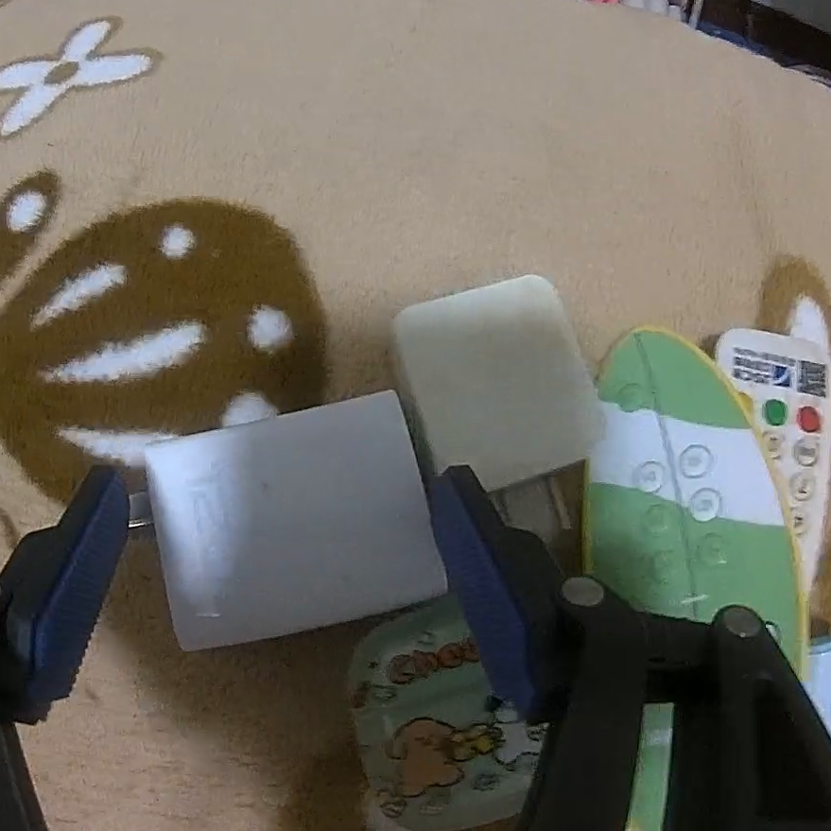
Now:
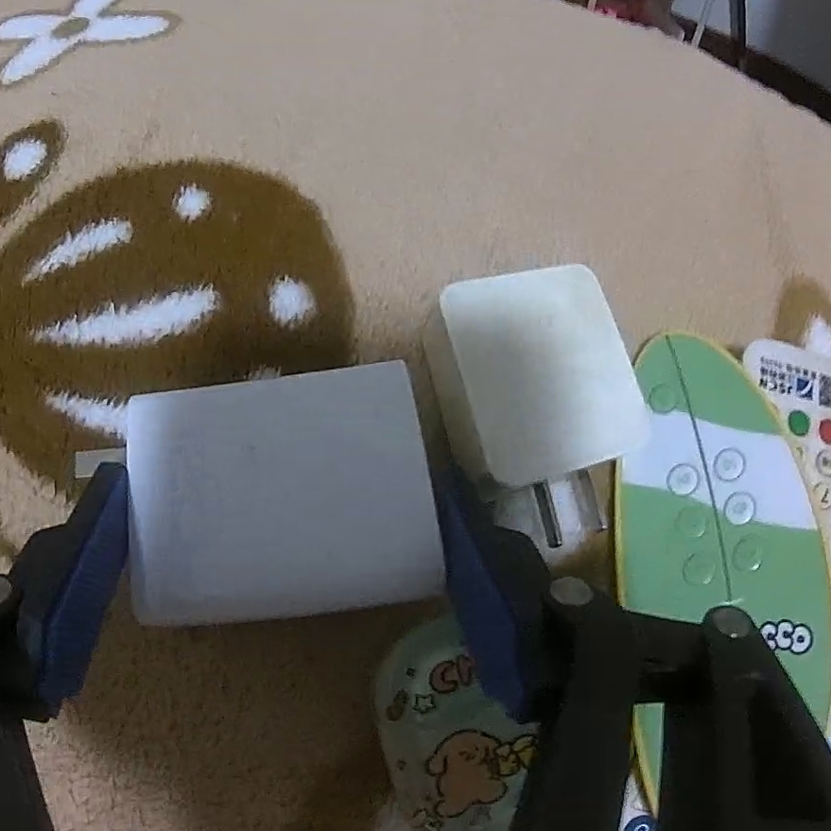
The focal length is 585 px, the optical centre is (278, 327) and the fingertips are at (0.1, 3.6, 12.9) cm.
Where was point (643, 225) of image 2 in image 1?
[616, 221]
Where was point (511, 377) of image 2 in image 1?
[469, 391]
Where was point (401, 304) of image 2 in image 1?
[372, 325]
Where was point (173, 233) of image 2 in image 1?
[161, 272]
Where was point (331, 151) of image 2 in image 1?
[304, 179]
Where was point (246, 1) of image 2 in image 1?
[222, 30]
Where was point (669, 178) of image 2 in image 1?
[644, 168]
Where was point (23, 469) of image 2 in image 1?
[41, 495]
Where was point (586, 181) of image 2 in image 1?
[557, 183]
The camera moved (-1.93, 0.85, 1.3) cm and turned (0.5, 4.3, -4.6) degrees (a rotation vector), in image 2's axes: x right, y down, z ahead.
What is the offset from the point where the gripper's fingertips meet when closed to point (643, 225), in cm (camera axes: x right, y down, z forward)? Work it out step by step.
Match in image 1: (616, 221)
Lens distortion: too large to triangulate
Depth by eye ≈ 16.5 cm
Right of the camera ≈ 12.2 cm
Down from the camera ≈ -3.4 cm
From the fingertips = (right, down, depth) - fingertips = (12.2, -3.4, 16.5) - (0.1, 3.6, 12.9) = (12.1, -7.0, 3.6) cm
Between the fingers? no
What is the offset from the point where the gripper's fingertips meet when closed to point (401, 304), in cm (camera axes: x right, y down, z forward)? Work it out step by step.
Match in image 1: (372, 325)
Lens distortion: small
With the camera's turn undone = (372, 325) rotated by (-0.5, -4.3, 4.6) degrees = (327, 336)
Parallax in x = 327 - 401 = -74 px
Pixels from centre = 327 - 278 = 49 px
Depth = (focal length × move right - pixels from centre × move ahead) / parallax = (585 × (-1.93) - 49 × 1.3) / (-74) = (-1129.05 - 63.7) / (-74) = -1192.75 / (-74) = 16.1 cm
Right of the camera = (x - centre x) × depth / focal length = (401 - 278) × 16.1 / 585 = 3.4 cm
Down from the camera = (y - centre y) × depth / focal length = (304 - 327) × 16.1 / 585 = -0.6 cm
From the fingertips = (right, down, depth) - fingertips = (3.4, -0.6, 16.1) - (0.1, 3.6, 12.9) = (3.3, -4.2, 3.2) cm
Between the fingers? no
